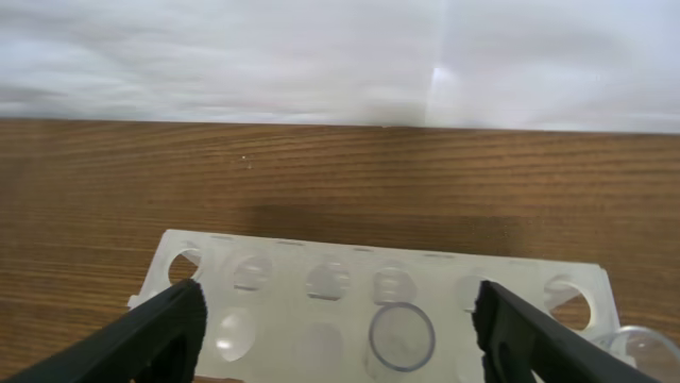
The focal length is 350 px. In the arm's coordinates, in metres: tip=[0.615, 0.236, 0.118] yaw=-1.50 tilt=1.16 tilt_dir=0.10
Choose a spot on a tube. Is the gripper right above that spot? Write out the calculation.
Tube: at (402, 336)
Where the gripper would land: (353, 327)
Offset right in the picture ≈ 0.018 m
Offset up in the picture ≈ -0.003 m
Picture right, in the arm's axes = (cos(yaw), sin(yaw)) = (cos(-1.50), sin(-1.50)) = (0.071, -0.997)
Picture up, in the arm's axes = (-sin(yaw), cos(yaw)) = (0.997, 0.071)
Move = offset right × picture right + offset up × picture up = 0.018 × (0.071, -0.997) + (-0.003) × (0.997, 0.071) = (-0.002, -0.018) m
Goal = tip + move = (0.615, 0.236) + (-0.002, -0.018) = (0.613, 0.218) m
Length of the move = √((-0.002)² + (-0.018)²) = 0.018 m
Lined up (within 0.02 m)? 0.018 < 0.02, so yes
